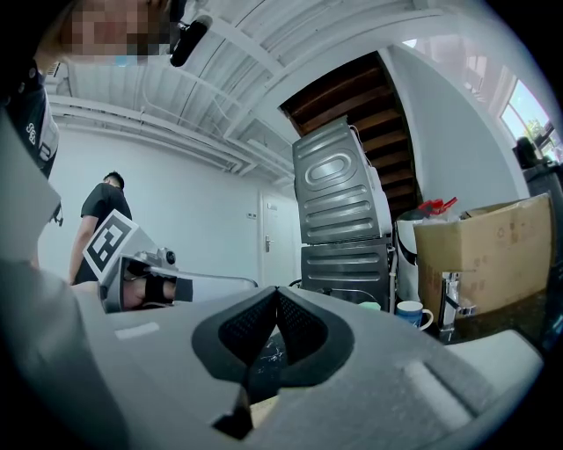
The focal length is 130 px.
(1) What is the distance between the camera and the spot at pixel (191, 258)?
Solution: 1507 millimetres.
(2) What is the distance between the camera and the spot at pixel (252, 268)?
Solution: 2152 millimetres.
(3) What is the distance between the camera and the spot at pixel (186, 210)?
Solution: 1553 millimetres.
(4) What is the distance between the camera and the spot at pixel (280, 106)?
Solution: 1256 millimetres.
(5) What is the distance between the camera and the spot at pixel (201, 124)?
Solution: 1454 millimetres.
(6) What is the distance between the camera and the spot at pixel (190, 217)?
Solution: 1587 millimetres.
